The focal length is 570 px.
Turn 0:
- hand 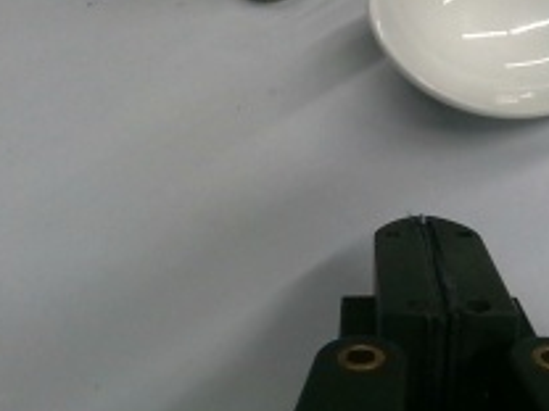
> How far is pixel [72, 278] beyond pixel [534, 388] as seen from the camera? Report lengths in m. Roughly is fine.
0.07
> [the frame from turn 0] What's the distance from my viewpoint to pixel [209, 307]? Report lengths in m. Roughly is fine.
0.12
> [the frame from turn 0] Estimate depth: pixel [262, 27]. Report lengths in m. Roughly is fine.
0.15
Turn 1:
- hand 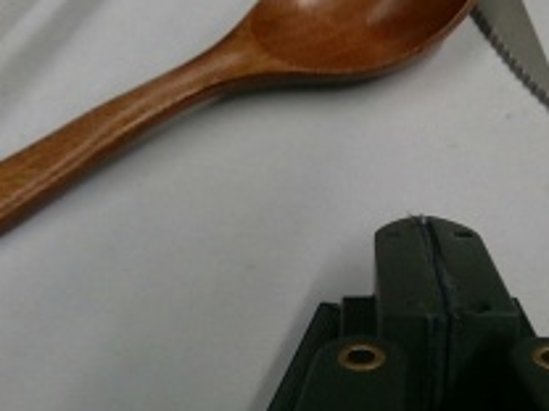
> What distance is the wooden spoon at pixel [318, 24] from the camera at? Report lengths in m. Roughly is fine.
0.13
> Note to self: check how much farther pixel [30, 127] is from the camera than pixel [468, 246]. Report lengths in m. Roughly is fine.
0.05
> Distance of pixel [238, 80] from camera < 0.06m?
Nope
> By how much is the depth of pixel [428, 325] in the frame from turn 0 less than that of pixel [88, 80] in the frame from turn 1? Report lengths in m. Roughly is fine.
0.08
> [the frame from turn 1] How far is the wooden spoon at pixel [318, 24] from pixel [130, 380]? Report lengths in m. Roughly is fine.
0.09
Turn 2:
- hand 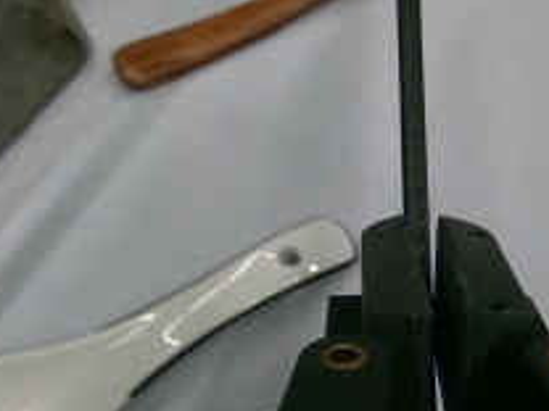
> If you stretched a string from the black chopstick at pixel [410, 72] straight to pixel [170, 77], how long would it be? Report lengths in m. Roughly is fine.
0.10
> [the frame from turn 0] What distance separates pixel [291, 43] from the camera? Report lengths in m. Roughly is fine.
0.15
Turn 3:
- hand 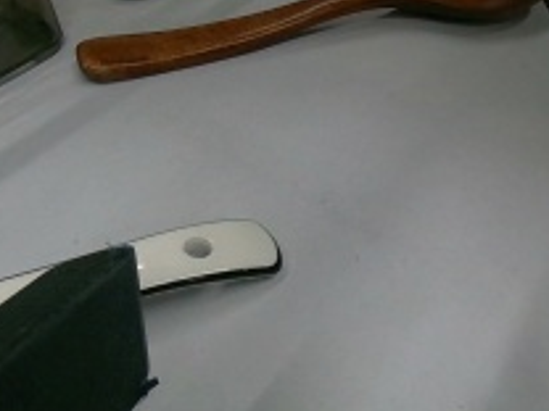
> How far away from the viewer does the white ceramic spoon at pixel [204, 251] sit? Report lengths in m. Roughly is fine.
0.14
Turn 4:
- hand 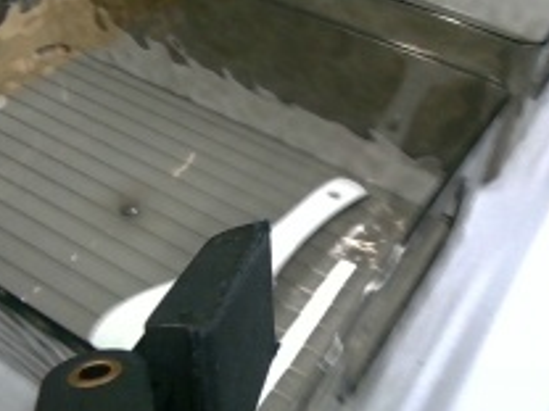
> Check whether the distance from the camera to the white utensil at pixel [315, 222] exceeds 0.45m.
Nope
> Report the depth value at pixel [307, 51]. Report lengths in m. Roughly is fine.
0.24
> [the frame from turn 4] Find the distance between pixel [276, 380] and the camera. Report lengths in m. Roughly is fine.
0.20
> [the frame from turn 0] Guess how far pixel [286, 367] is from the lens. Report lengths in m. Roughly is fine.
0.11
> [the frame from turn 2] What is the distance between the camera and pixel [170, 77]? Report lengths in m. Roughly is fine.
0.19
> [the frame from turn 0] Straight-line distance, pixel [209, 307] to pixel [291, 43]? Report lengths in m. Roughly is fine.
0.07
